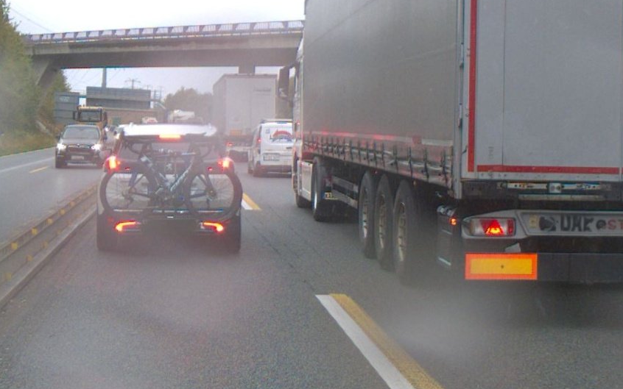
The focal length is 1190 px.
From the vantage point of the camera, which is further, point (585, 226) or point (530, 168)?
point (585, 226)

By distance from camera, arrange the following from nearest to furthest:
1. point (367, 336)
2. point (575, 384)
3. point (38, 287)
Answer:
1. point (575, 384)
2. point (367, 336)
3. point (38, 287)

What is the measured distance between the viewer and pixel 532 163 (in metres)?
9.27

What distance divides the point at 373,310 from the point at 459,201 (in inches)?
52.7

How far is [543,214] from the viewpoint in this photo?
546 inches

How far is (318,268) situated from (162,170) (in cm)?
208

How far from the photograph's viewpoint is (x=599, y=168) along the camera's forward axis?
9306mm

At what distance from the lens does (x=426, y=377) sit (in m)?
7.53

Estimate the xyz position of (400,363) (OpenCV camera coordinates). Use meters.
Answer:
(0.59, 1.07, 8.03)

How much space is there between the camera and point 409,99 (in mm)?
9264

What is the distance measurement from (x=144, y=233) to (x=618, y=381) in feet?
24.7

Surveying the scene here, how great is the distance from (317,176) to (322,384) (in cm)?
1404

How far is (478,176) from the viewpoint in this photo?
928 cm

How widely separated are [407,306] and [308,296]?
1.69 metres

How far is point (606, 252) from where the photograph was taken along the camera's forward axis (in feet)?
39.3

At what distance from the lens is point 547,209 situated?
13.1 meters

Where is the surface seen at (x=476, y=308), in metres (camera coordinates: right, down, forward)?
(1.28, 0.84, 9.43)

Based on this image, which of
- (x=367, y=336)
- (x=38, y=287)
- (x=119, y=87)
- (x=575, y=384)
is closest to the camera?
(x=575, y=384)

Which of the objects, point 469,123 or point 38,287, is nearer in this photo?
point 469,123

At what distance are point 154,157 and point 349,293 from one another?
3.46 meters

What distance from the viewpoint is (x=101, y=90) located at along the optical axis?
44.0 feet

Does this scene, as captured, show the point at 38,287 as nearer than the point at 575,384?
No

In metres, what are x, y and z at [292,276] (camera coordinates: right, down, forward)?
(-0.20, 0.82, 12.63)
